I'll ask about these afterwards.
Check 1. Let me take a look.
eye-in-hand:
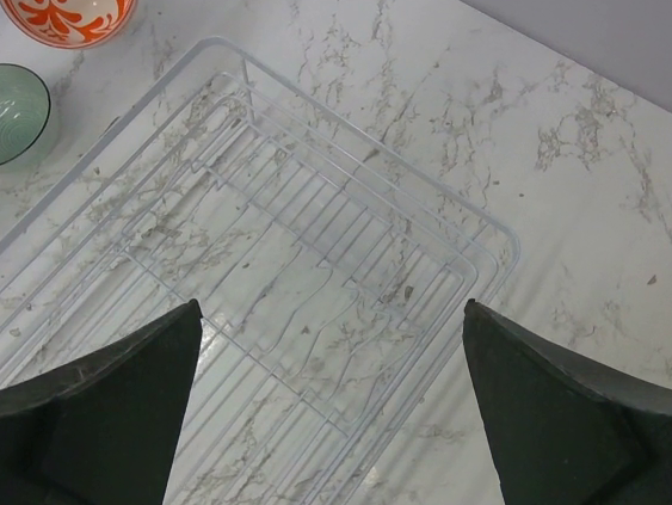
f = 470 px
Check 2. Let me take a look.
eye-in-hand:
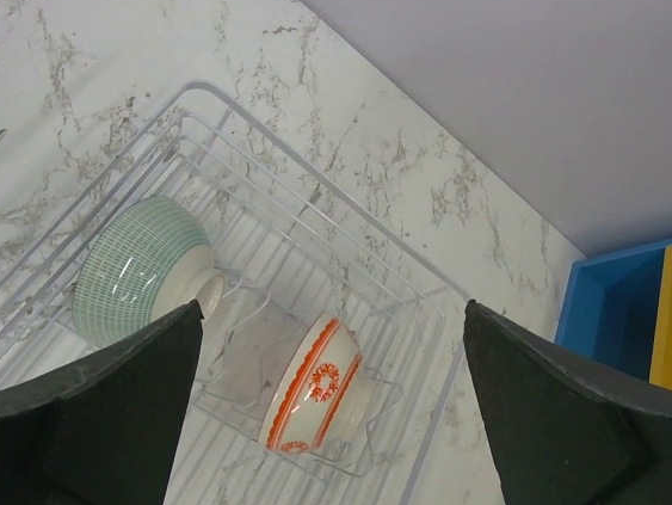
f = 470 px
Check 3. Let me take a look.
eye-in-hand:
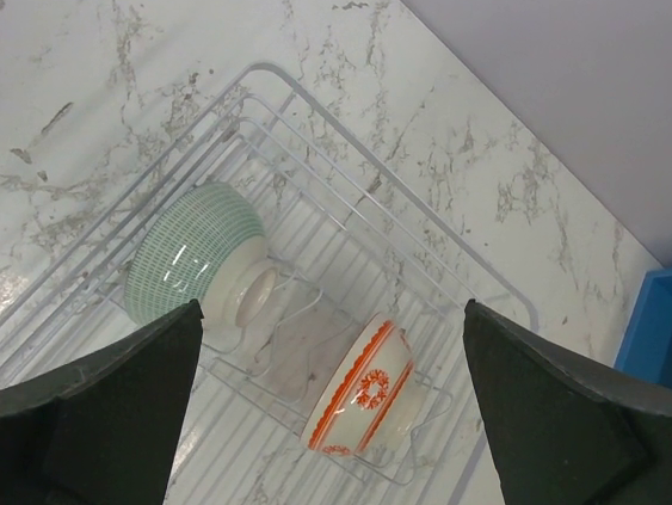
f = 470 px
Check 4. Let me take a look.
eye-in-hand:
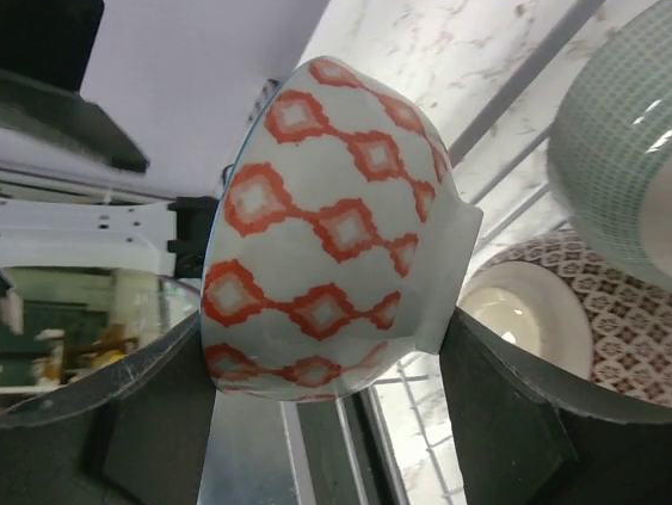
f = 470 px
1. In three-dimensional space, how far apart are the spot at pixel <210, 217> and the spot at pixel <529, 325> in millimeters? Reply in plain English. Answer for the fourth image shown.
Taking depth into account, the spot at pixel <210, 217> and the spot at pixel <529, 325> are 365 millimeters apart.
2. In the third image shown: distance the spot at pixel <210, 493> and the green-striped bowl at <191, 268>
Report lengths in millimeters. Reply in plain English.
The straight-line distance between the spot at pixel <210, 493> and the green-striped bowl at <191, 268> is 207 millimeters.
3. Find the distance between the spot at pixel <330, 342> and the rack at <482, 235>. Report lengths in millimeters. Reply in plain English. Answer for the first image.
Straight-line distance, the spot at pixel <330, 342> to the rack at <482, 235>: 178 millimeters.
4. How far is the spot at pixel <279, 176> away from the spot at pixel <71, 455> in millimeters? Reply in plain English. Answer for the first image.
Straight-line distance, the spot at pixel <279, 176> to the spot at pixel <71, 455>: 409 millimeters.
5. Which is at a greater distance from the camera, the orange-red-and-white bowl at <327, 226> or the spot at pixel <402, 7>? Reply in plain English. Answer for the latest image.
Of the orange-red-and-white bowl at <327, 226> and the spot at pixel <402, 7>, the one farther from the camera is the spot at pixel <402, 7>.
